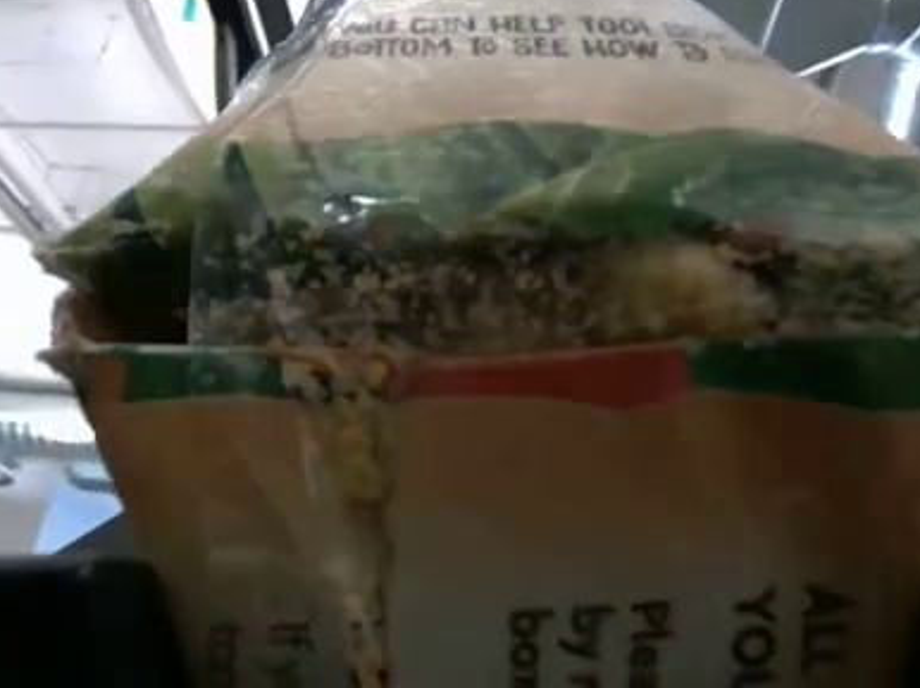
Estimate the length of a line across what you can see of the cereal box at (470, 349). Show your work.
True span ≈ 6.3 cm
Endpoints: (174, 155), (909, 638)
Span in pixels = sqrt((909 - 174)^2 + (638 - 155)^2) = 879 px
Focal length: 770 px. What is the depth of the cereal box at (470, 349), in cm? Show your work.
Distance from the camera = focal length * true span / span in pixels = 770 * 6.3 / 879 = 5.5 cm
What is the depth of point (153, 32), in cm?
265.5
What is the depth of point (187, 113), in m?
2.983
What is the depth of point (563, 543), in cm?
5.5
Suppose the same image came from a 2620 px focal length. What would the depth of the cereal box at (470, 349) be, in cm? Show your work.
Distance from the camera = focal length * true span / span in pixels = 2620 * 6.3 / 879 = 18.8 cm
